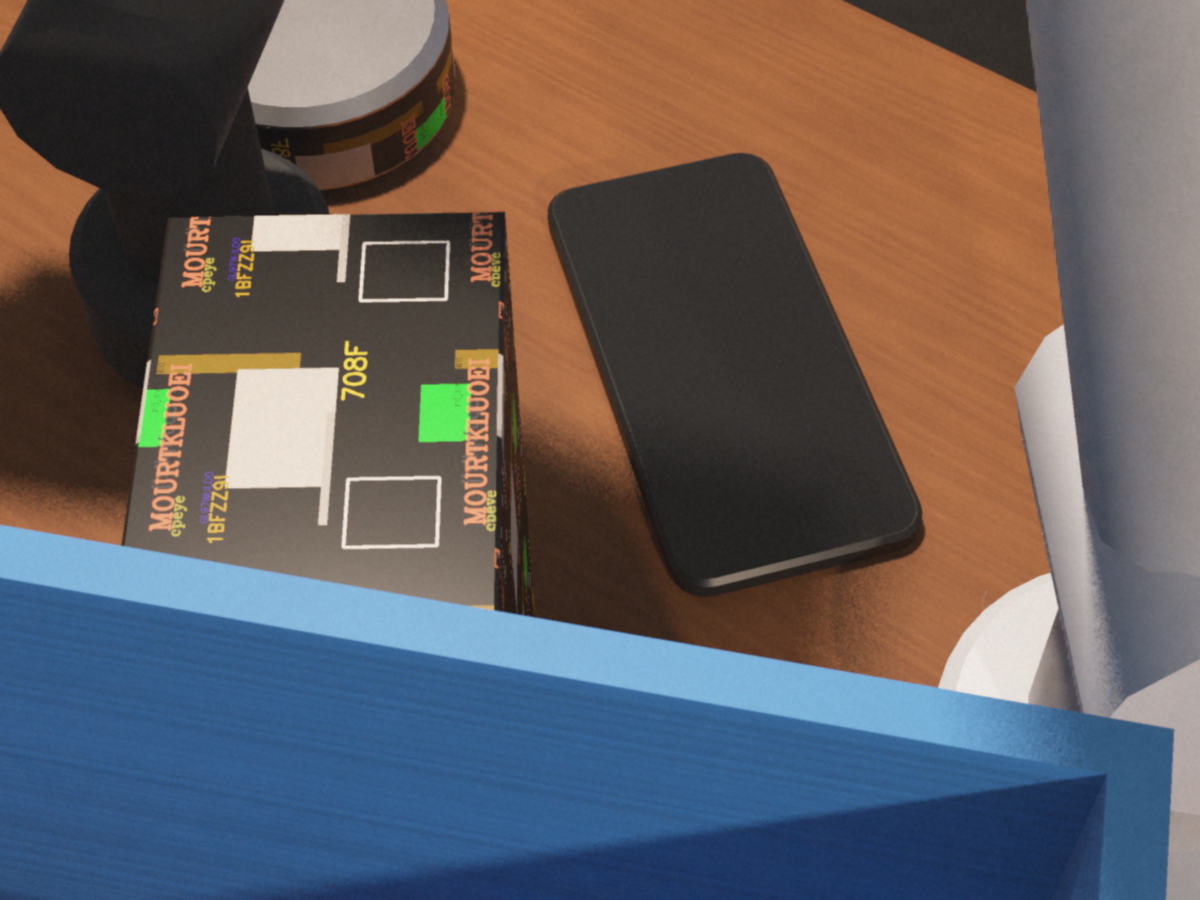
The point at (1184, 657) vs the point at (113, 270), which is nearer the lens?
the point at (1184, 657)
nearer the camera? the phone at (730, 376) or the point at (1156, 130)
the point at (1156, 130)
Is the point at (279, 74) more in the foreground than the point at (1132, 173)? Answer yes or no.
no
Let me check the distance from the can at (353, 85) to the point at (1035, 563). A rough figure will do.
0.24 metres
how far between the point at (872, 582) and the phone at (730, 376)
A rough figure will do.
0.07 metres
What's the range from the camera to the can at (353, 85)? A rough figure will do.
0.59 metres
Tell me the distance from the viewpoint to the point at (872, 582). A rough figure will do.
0.53 metres
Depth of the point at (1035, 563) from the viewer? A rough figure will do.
0.53 metres
